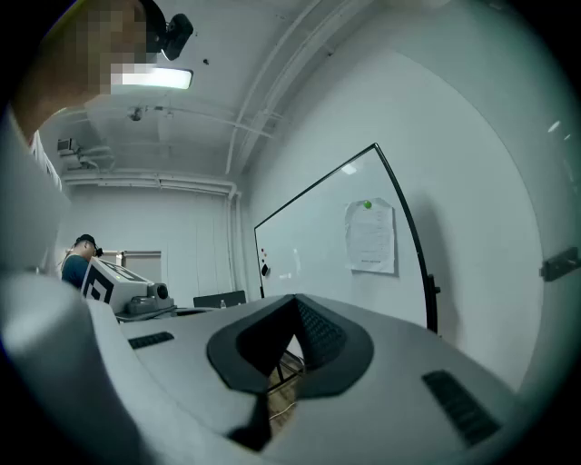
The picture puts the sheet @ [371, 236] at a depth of 50cm.
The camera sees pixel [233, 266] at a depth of 206cm.
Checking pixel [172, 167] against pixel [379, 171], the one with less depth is pixel [379, 171].
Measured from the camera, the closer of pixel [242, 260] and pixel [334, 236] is pixel [334, 236].
